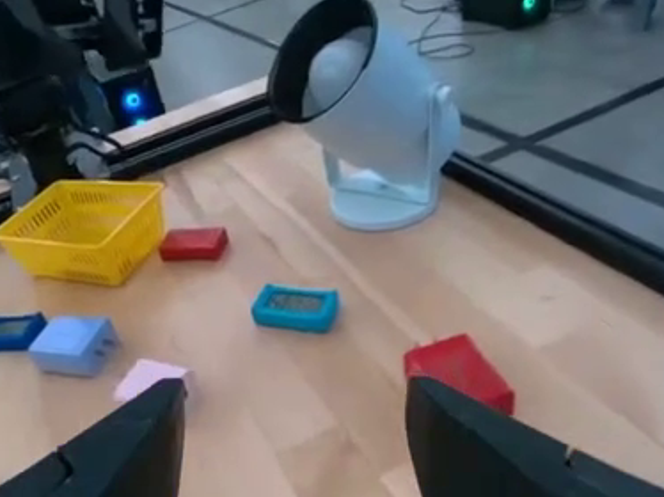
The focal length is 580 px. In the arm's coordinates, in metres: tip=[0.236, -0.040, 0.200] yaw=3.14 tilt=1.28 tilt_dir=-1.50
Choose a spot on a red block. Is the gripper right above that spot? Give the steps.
Red block: at (450, 361)
Spot straight below the gripper: below the picture
Gap right in the picture ~ 0.072 m
Gap up in the picture ~ 0.191 m
Picture right, in the arm's axes = (cos(yaw), sin(yaw)) = (cos(3.14), sin(3.14)) = (-1.000, 0.002)
Picture up, in the arm's axes = (-sin(yaw), cos(yaw)) = (-0.002, -1.000)
Move = gap right * picture right + gap up * picture up = 0.072 * (-1.000, 0.002) + 0.191 * (-0.002, -1.000) = (-0.072, -0.191) m
Goal = tip + move = (0.236, -0.040) + (-0.072, -0.191) = (0.164, -0.231) m
Length of the move = sqrt((-0.072)**2 + (-0.191)**2) = 0.204 m
Lined up (within 0.02 m)? 0.204 >= 0.02, so no
